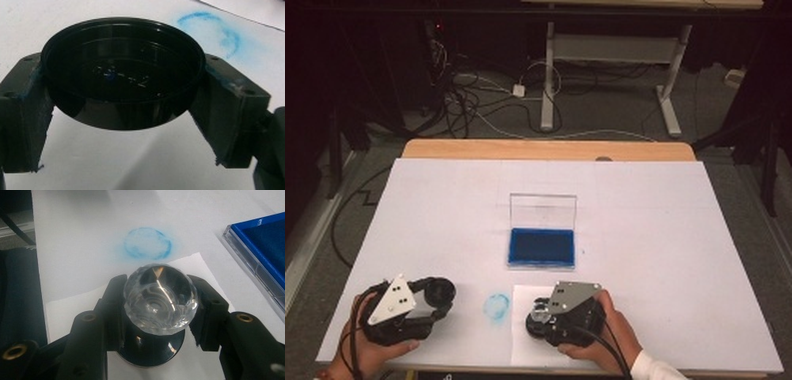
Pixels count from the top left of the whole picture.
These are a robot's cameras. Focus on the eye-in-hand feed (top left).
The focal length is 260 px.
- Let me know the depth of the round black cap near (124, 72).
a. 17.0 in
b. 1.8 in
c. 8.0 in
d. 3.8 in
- d. 3.8 in
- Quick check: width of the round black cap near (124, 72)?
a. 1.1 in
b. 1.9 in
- b. 1.9 in
